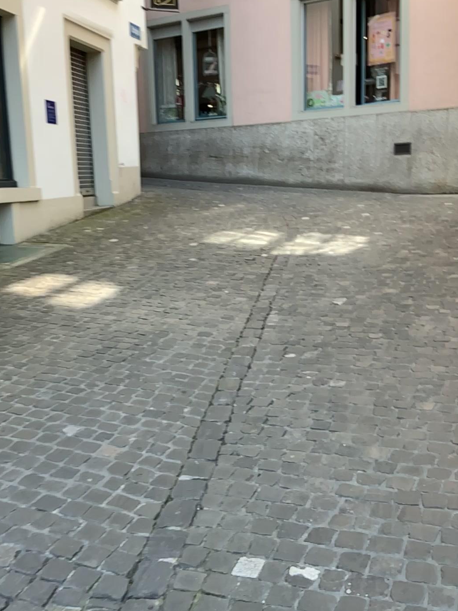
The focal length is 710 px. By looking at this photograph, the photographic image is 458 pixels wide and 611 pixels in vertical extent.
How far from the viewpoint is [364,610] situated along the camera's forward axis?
201 centimetres

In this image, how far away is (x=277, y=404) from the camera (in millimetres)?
3477

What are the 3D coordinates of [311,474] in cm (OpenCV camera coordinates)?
(32, 66, 278)

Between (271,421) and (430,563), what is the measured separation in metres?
1.22

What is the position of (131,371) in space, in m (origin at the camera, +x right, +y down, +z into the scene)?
(-0.54, 0.37, 3.96)

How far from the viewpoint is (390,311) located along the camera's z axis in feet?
15.7

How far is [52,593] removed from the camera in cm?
219

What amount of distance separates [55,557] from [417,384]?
197cm

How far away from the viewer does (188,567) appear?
229 cm

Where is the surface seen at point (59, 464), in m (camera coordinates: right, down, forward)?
(-0.70, 0.66, 2.94)

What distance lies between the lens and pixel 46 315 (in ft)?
16.3

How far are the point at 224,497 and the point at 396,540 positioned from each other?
67 cm

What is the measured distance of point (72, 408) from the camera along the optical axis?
11.4 feet

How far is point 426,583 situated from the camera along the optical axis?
210 centimetres

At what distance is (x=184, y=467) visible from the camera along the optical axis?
9.62 feet
